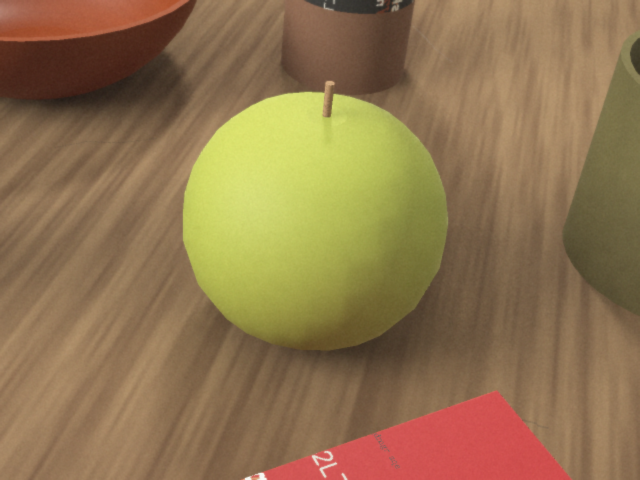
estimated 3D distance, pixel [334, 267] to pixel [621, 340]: 12 centimetres
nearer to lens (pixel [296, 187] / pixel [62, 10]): Pixel [296, 187]
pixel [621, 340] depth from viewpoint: 30 centimetres
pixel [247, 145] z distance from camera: 25 centimetres
